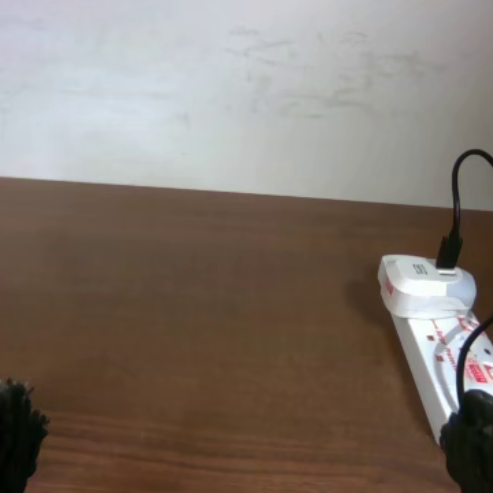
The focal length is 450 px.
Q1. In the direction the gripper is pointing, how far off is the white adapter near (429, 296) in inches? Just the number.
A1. 9.0

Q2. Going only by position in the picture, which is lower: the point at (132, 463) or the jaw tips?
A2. the point at (132, 463)

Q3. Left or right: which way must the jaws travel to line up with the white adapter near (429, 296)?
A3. right

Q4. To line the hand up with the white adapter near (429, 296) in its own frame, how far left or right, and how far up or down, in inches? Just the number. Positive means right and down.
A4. [5.6, 4.3]

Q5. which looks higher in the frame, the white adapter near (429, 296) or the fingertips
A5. the white adapter near (429, 296)

